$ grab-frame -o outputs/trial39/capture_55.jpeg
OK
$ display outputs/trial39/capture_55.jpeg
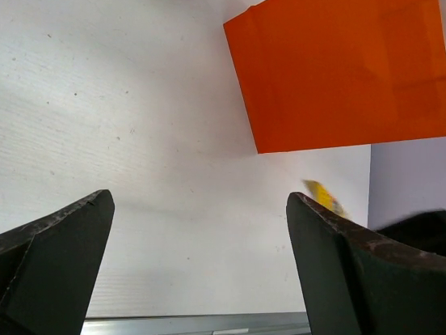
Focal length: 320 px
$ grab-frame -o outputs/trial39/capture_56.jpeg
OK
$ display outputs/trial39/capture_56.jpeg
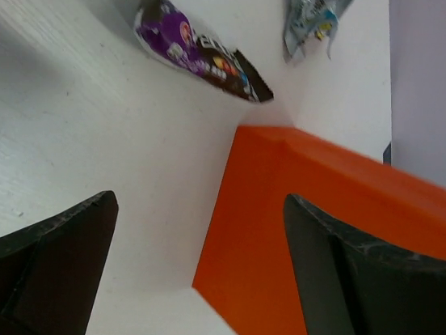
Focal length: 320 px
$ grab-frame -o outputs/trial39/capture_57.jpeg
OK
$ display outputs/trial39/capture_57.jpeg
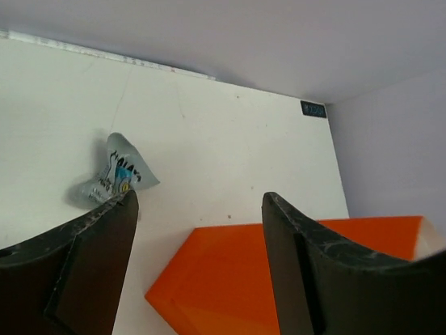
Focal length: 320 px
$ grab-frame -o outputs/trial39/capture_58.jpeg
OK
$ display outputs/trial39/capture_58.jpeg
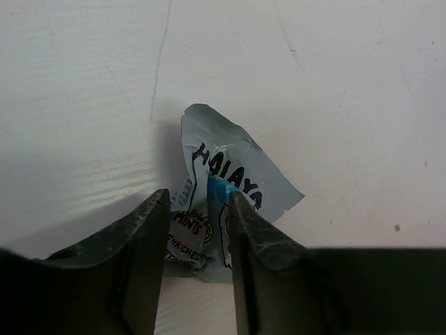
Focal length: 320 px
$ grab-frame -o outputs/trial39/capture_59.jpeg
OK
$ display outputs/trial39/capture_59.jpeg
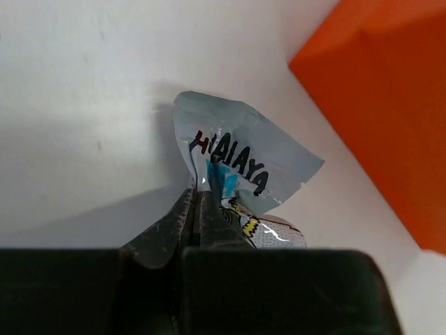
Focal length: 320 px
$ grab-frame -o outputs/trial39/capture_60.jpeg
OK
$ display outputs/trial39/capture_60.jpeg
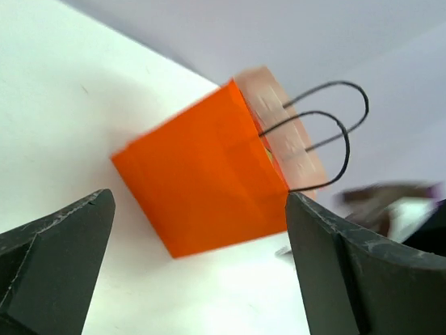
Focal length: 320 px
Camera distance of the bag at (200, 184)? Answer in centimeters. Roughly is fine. 44
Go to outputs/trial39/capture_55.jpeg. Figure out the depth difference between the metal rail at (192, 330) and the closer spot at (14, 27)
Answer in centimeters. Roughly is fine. 13
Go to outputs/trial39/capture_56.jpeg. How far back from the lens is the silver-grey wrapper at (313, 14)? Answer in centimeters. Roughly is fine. 30
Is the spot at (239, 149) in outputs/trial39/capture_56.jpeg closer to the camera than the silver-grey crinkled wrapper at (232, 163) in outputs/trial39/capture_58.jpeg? no
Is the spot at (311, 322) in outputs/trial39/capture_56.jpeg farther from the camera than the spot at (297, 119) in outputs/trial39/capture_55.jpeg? no
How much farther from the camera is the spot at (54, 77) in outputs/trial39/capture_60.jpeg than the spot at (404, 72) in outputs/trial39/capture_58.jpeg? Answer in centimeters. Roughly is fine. 20
